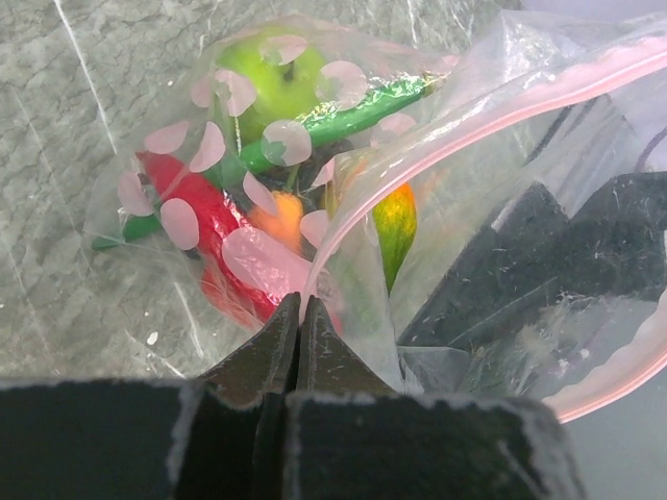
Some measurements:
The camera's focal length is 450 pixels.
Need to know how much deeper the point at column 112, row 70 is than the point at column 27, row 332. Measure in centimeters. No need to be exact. 4 centimeters
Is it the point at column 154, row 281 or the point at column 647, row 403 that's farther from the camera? The point at column 647, row 403
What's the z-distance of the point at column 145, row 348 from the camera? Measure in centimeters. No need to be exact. 27 centimeters
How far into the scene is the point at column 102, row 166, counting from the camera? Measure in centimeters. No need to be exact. 28 centimeters
